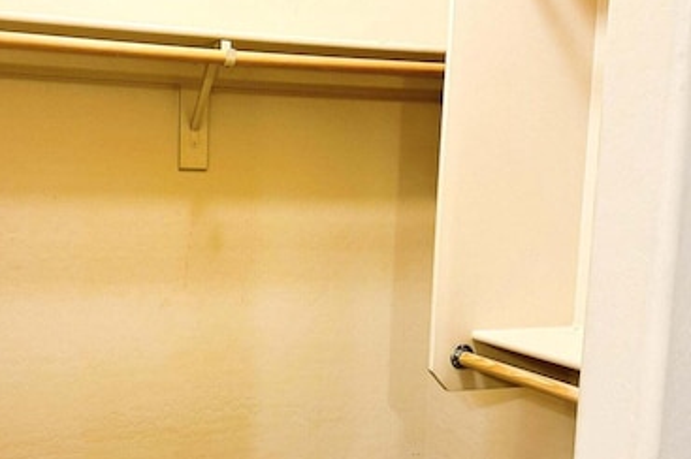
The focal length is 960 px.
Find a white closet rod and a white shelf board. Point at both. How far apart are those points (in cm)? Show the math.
White closet rod: pixel (162, 49), depth ≈ 241.5 cm
White shelf board: pixel (539, 343), depth ≈ 228.4 cm
Offset in the image plane ≈ 116.0 cm
Depth offset = 241.5 - 228.4 = 13.1 cm
Total distance = √(offset in the image plane² + depth offset²) = √(116.0² + 13.1²) = 116.7 cm
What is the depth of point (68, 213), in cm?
266.4
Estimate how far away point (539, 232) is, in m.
2.439
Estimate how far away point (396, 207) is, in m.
2.956
